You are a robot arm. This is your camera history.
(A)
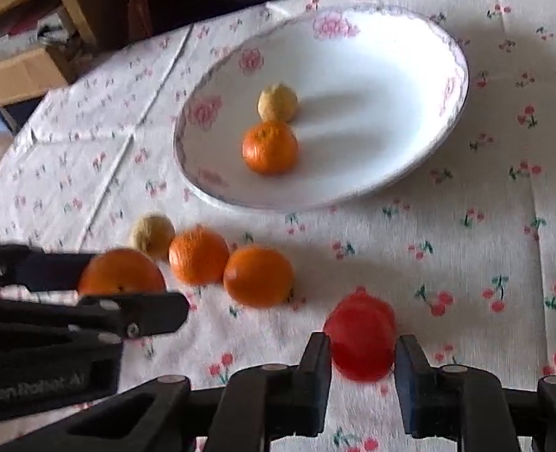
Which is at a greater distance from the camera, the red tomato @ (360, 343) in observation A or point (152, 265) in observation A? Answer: point (152, 265) in observation A
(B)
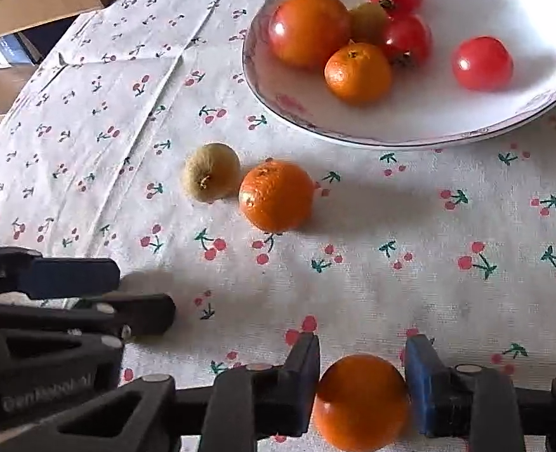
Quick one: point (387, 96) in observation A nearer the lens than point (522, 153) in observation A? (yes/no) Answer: no
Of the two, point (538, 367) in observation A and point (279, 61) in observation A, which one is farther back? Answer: point (279, 61) in observation A
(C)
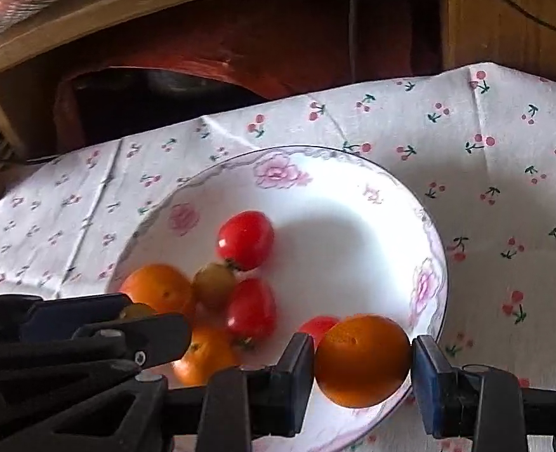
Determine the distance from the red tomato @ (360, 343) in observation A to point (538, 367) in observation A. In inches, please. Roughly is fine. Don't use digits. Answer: four inches
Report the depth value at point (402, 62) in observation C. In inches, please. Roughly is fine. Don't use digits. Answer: sixteen inches
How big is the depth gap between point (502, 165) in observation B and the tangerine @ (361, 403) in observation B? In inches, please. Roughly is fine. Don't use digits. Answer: three inches
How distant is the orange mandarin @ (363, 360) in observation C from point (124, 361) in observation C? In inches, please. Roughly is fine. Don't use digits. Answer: three inches
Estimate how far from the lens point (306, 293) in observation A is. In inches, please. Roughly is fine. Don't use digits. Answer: nine inches
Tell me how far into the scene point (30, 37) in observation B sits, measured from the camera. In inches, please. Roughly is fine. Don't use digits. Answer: twenty-six inches
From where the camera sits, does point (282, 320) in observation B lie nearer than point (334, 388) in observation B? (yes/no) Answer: no
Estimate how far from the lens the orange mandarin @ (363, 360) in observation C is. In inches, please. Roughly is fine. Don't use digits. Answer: five inches
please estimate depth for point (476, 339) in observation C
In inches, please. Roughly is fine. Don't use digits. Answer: eight inches
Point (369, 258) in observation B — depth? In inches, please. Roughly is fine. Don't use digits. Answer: eight inches
